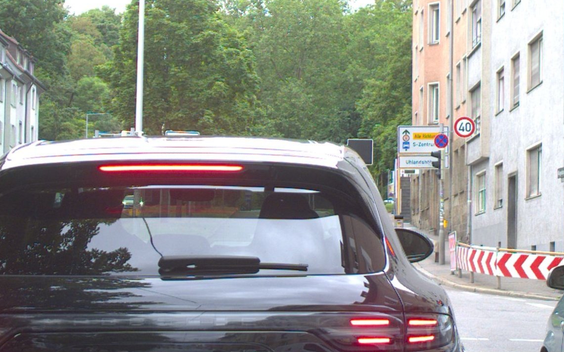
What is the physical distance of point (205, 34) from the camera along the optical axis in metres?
61.6

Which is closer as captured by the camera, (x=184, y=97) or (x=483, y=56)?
(x=483, y=56)

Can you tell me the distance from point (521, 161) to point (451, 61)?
738 inches

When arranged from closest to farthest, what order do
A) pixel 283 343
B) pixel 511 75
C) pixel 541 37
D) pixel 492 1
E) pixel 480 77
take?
pixel 283 343 < pixel 541 37 < pixel 511 75 < pixel 492 1 < pixel 480 77

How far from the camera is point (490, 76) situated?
5224 centimetres

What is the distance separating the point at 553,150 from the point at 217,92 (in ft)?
71.1

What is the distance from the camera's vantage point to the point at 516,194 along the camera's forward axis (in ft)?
160

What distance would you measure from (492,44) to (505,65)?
2.78 metres

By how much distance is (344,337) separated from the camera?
16.2ft

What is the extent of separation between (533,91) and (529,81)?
193 centimetres

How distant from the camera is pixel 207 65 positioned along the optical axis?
64.6m

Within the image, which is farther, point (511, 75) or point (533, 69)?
point (511, 75)

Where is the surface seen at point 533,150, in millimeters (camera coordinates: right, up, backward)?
(6566, 654, -44429)

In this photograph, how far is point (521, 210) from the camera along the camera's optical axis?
46.3 meters

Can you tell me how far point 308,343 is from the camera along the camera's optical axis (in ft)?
16.1

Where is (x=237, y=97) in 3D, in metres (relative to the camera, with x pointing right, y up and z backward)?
(-1.68, 2.90, -63.49)

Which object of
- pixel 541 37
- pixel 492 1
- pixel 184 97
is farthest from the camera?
pixel 184 97

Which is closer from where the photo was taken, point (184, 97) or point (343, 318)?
point (343, 318)

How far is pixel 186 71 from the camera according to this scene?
60.5 metres

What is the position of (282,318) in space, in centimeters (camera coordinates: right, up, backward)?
(0, -41, -488)

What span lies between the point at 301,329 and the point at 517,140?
4324 centimetres

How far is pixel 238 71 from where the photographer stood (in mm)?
61672

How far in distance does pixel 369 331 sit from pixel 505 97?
45855mm
